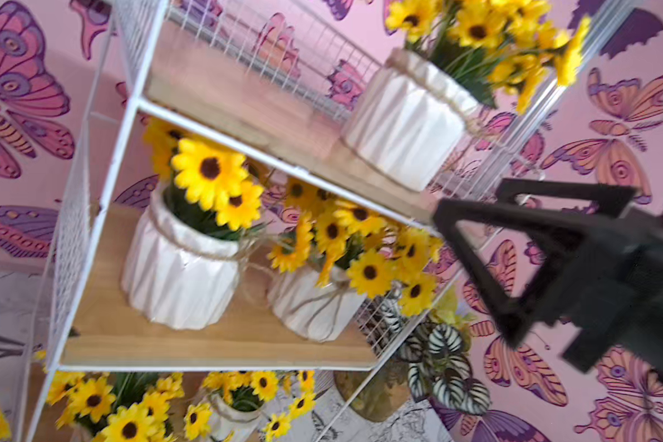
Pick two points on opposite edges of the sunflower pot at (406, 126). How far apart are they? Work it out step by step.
True size ~ 8.3 cm
Edges: (366, 90), (452, 149)
Size in pixels = sqrt((452 - 366)**2 + (149 - 90)**2) = 104 px
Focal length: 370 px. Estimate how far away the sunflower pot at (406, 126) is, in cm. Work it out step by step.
Distance from the camera = focal length * true size / size in pixels = 370 * 8.3 / 104 = 29.5 cm
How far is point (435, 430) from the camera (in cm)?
80.1
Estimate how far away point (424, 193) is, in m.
0.321
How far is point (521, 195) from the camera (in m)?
0.274
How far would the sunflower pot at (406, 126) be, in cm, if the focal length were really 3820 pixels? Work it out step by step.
Distance from the camera = focal length * true size / size in pixels = 3820 * 8.3 / 104 = 304.9 cm
